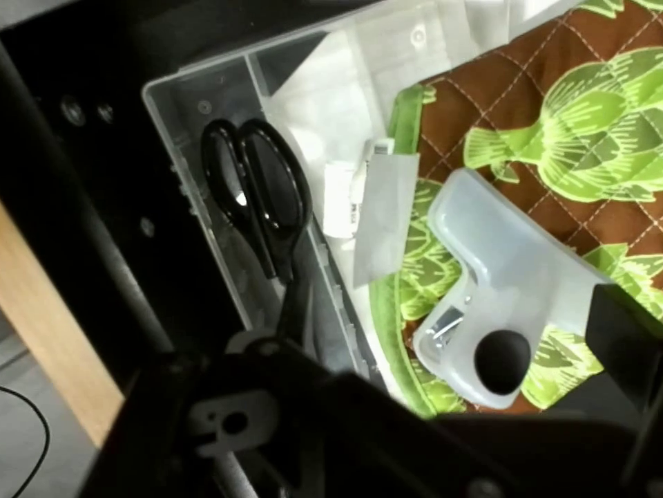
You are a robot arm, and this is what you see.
Question: For this image, determine the depth of the surface at (603, 255).
Answer: roughly 0.203 metres

Question: Between the surface at (485, 66) and the surface at (329, 101), what's closest to the camera?
Answer: the surface at (485, 66)

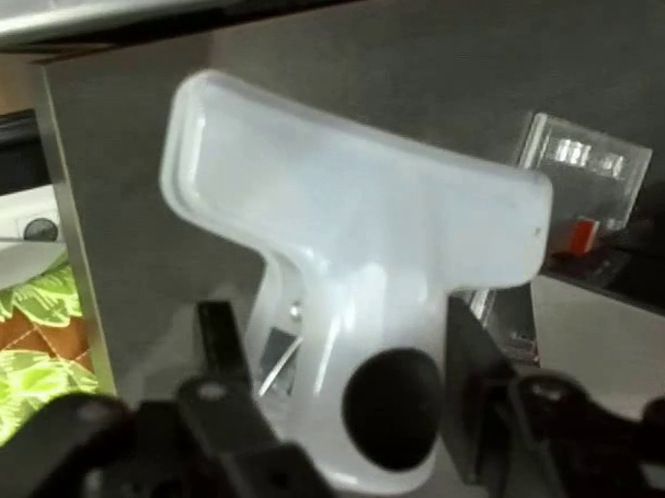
Question: For this image, determine the depth of the surface at (64, 401).
Answer: roughly 0.113 metres

Question: Between the surface at (386, 64) and the surface at (365, 222), what's closest to the camera?
Answer: the surface at (365, 222)

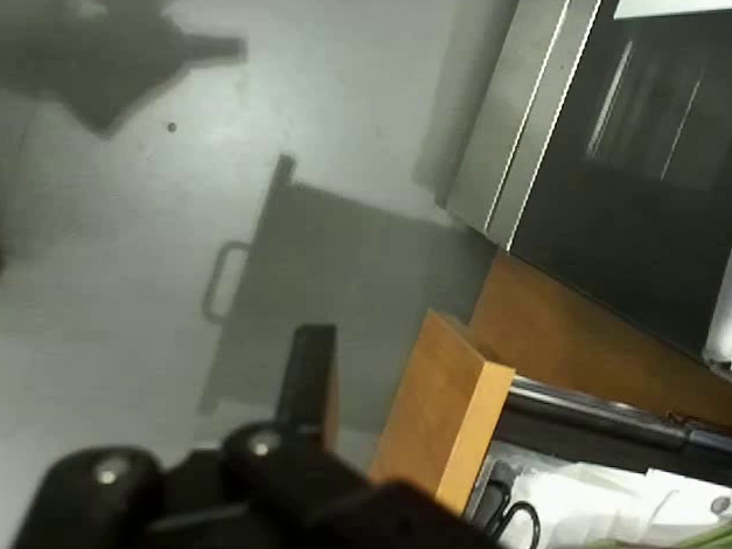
Question: For this image, determine the depth of the surface at (667, 540).
Answer: roughly 0.610 metres

Question: Between the surface at (384, 90) and the surface at (565, 261), what's closest to the camera?
Answer: the surface at (565, 261)

